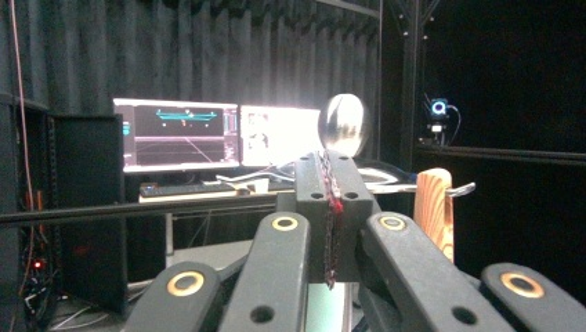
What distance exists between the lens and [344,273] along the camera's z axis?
8.6 centimetres

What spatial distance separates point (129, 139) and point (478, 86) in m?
1.556

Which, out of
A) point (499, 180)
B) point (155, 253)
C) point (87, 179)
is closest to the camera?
point (499, 180)

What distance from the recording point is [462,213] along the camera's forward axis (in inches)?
51.42

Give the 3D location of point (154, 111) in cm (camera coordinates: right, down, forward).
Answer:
(-65.3, -25.8, 141.7)

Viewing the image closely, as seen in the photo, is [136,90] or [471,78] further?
[136,90]

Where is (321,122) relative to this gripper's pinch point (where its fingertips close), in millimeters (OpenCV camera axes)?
(6, -31, 58)

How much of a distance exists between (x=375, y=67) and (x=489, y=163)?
1.495 m

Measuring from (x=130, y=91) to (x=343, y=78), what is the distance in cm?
148.6

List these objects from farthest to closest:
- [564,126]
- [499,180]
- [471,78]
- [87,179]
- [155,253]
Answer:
[155,253] > [87,179] > [471,78] > [499,180] > [564,126]

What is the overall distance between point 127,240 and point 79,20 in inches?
49.16

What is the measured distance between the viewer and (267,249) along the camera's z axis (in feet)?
0.211

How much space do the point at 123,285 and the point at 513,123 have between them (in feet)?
6.009

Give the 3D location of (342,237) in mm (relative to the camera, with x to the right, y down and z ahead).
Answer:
(14, 20, 84)

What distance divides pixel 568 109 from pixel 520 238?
479 mm

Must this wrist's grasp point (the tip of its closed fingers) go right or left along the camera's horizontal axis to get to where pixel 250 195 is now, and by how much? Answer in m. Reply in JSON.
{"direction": "left", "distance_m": 0.169}

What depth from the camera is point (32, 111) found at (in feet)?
4.434

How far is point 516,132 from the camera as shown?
1127 millimetres

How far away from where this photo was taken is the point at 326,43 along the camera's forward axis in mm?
2229

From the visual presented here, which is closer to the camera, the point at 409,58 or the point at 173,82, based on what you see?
the point at 409,58

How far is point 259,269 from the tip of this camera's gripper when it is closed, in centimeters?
5.8

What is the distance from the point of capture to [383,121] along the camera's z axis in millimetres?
1552

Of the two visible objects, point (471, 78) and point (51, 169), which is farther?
point (51, 169)

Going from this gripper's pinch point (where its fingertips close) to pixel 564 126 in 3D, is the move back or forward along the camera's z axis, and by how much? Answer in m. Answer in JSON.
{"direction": "forward", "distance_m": 0.885}

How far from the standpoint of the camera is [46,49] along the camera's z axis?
1.511 meters

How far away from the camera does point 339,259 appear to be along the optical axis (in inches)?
3.35

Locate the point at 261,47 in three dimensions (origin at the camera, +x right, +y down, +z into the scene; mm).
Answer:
(-199, -791, 2006)
